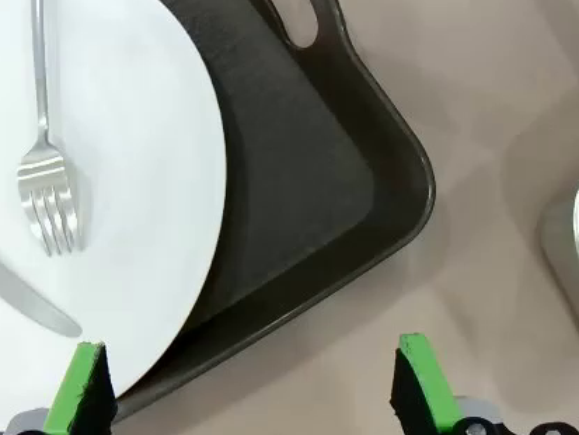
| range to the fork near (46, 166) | 21.9 cm |
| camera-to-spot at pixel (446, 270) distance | 23.9 cm |
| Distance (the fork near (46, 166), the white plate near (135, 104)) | 5.2 cm |
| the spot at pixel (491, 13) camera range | 25.0 cm |
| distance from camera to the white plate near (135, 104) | 23.1 cm |
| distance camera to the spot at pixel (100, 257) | 23.1 cm |
